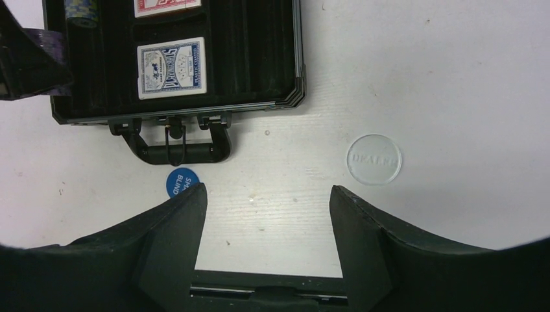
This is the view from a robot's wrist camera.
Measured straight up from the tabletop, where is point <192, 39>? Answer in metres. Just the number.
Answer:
0.026
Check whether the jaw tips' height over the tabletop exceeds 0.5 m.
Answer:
no
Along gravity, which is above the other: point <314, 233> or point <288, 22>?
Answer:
point <288, 22>
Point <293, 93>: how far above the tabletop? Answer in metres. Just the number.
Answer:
0.049
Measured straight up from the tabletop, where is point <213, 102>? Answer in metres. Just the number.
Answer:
0.041
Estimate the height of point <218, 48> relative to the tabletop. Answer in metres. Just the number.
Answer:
0.022
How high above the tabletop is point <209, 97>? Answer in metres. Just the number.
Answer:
0.037
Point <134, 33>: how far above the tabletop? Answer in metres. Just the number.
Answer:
0.024
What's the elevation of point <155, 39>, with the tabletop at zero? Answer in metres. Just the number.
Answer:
0.023
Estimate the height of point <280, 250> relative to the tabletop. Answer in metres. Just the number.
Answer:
0.000
